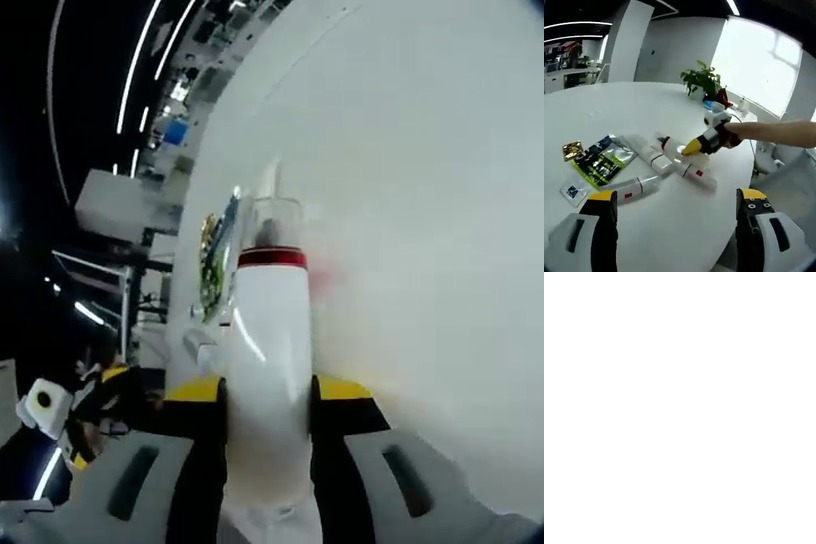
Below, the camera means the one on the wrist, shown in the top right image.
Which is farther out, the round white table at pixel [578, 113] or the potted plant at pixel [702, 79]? The potted plant.
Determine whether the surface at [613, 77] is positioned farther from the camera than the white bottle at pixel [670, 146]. Yes.
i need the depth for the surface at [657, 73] 2.876 m.
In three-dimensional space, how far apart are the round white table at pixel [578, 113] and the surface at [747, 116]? 1.510 m.
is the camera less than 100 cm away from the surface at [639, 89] Yes.
